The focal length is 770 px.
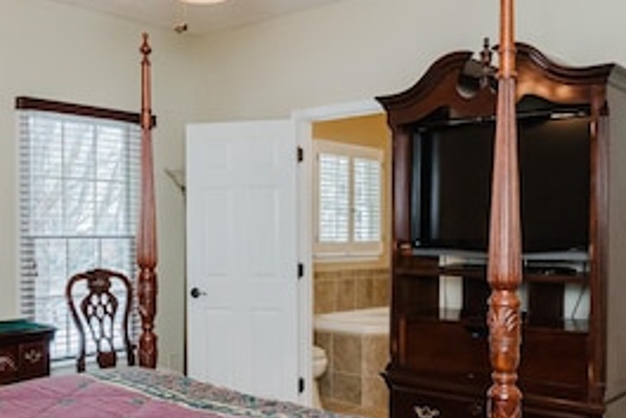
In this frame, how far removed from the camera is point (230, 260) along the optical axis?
4.79m

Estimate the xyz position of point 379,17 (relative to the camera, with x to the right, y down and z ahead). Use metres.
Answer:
(0.39, -1.12, 4.55)

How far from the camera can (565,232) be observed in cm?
346

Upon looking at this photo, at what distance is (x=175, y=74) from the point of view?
17.8 feet

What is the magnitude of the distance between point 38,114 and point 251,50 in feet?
4.86

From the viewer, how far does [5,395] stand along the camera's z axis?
2.42 meters

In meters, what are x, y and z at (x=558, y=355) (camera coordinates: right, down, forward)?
(1.04, 0.62, 3.25)

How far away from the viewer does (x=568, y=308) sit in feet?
11.8

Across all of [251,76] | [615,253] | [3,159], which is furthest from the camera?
[251,76]

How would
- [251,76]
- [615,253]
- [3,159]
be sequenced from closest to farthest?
[615,253], [3,159], [251,76]

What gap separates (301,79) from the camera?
494 cm

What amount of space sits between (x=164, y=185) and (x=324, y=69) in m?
1.42

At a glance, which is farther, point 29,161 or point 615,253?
point 29,161

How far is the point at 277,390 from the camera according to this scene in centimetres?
463

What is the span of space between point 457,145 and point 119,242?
2329mm

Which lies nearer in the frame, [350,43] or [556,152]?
[556,152]

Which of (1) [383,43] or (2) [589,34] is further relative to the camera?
(1) [383,43]

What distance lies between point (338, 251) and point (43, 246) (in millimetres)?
2647

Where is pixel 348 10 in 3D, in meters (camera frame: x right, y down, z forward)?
(0.21, -1.20, 4.70)

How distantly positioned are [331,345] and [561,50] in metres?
2.83

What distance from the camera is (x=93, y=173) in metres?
4.87

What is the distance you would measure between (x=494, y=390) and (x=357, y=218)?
4.67 m

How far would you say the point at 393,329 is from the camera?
12.5 feet
